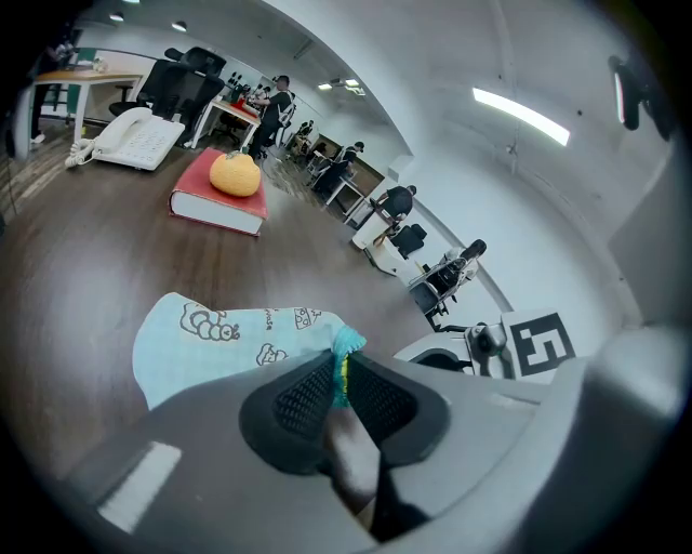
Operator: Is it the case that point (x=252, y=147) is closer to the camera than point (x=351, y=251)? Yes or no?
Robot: No
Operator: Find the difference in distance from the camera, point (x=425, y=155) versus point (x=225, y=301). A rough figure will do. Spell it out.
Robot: Two thousand five hundred ninety-nine millimetres
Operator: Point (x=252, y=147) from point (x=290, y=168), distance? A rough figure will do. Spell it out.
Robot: One thousand eight hundred one millimetres
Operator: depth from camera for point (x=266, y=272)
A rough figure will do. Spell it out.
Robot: Two hundred seventy-two millimetres
